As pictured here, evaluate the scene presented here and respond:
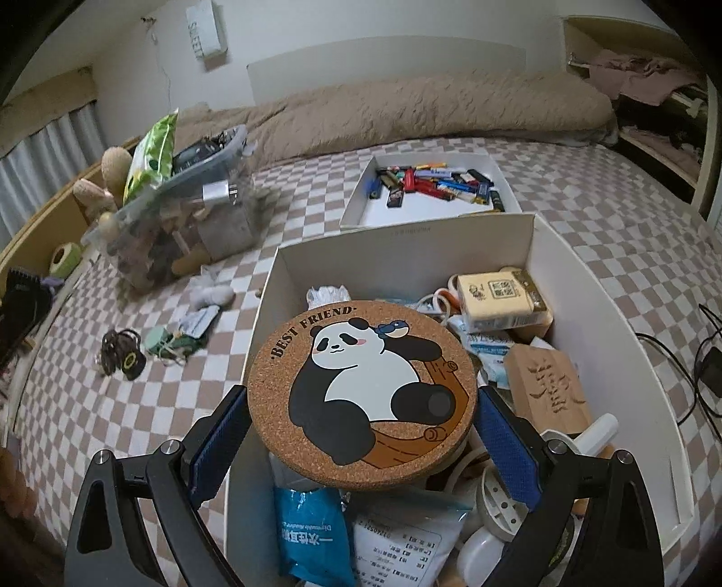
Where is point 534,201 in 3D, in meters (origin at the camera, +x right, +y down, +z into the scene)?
(0.332, -0.214, 0.439)

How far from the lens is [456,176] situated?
513mm

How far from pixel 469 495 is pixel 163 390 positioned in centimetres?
37.0

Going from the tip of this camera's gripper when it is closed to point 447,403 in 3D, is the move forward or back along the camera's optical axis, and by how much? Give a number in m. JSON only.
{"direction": "back", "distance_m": 0.032}

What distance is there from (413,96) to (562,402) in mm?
850

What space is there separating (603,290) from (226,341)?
0.406m

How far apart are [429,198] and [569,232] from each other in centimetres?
26.6

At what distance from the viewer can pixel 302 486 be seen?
0.495 ft

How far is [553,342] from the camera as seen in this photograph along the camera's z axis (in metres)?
0.231

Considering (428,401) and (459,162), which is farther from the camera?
(459,162)

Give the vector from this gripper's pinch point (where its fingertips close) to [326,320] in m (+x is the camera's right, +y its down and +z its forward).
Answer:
(-0.018, -0.032, 0.001)

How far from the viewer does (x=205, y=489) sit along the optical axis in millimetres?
62

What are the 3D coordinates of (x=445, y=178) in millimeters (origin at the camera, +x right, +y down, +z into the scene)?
(167, -271, 509)

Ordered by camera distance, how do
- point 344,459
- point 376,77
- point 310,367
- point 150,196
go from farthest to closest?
point 376,77, point 150,196, point 310,367, point 344,459

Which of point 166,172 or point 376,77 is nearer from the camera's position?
point 166,172

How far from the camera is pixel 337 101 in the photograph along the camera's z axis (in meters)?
0.713

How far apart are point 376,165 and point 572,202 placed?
0.442 meters

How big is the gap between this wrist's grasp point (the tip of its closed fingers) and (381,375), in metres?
0.025

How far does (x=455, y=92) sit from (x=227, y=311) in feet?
2.756

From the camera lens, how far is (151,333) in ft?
1.186

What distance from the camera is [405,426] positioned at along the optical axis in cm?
9.1

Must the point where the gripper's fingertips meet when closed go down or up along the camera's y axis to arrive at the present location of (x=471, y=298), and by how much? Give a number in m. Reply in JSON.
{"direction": "up", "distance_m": 0.047}

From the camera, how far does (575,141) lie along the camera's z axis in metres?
0.608

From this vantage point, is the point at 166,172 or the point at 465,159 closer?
the point at 166,172

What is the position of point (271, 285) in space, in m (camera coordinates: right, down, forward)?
(-0.076, -0.021, 0.220)

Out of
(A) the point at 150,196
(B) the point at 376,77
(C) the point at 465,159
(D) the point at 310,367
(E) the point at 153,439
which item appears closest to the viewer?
(D) the point at 310,367

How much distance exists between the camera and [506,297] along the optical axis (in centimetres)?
21.4
